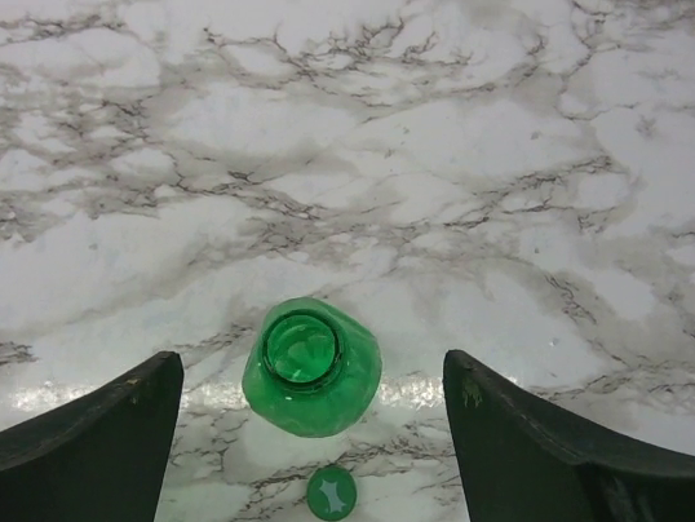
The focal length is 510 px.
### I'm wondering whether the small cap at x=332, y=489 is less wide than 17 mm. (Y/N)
N.

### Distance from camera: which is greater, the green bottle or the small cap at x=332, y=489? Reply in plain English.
That's the small cap.

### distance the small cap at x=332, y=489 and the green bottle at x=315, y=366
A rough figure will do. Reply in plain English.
150 mm or so.

